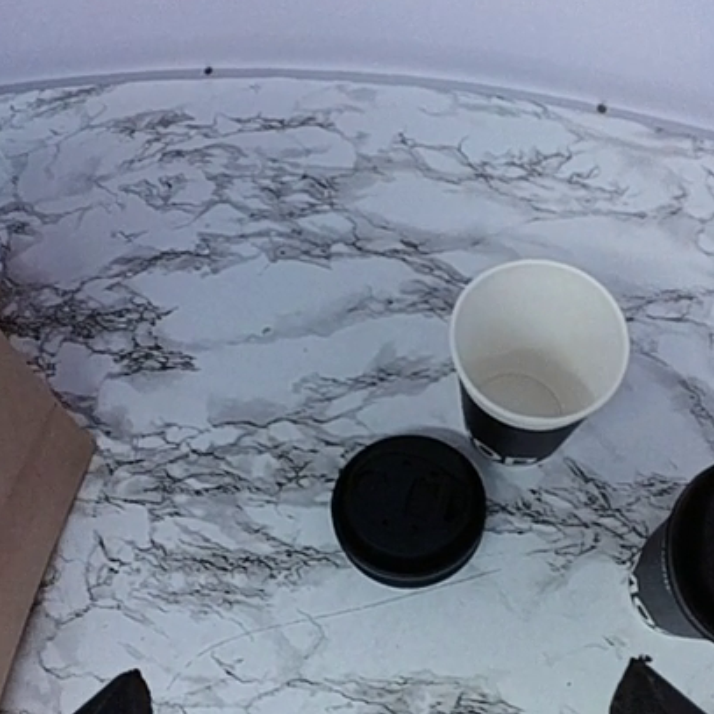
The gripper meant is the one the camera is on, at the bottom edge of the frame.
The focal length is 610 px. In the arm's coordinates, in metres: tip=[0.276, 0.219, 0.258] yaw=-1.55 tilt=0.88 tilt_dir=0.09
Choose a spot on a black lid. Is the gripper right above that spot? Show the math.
Black lid: pixel (409, 495)
Spot straight below the gripper: (417, 676)
Error right in the image ≈ -0.002 m
Error up in the image ≈ 0.100 m
Image right, in the arm's axes = (cos(yaw), sin(yaw)) = (cos(-1.55), sin(-1.55)) = (0.021, -1.000)
Image up, in the arm's axes = (-sin(yaw), cos(yaw)) = (1.000, 0.021)
Move = error right · image right + error up · image up = -0.002 · (0.021, -1.000) + 0.100 · (1.000, 0.021) = (0.100, 0.004) m
Goal = tip + move = (0.276, 0.219) + (0.100, 0.004) = (0.376, 0.223) m
Length of the move = √(0.100² + 0.004²) = 0.100 m
Lined up (within 0.02 m)? 0.100 ≥ 0.02, so no
